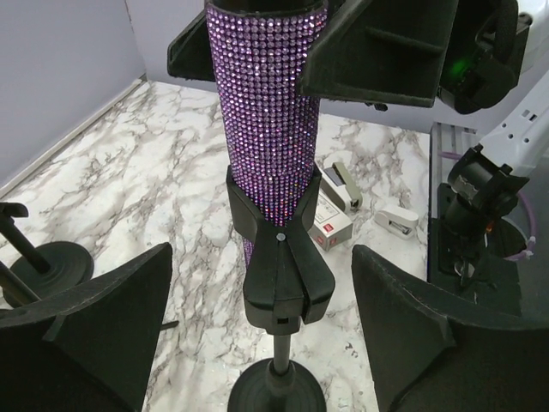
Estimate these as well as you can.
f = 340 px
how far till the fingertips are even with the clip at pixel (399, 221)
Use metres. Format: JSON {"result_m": 0.245}
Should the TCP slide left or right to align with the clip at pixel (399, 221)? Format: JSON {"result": "right"}
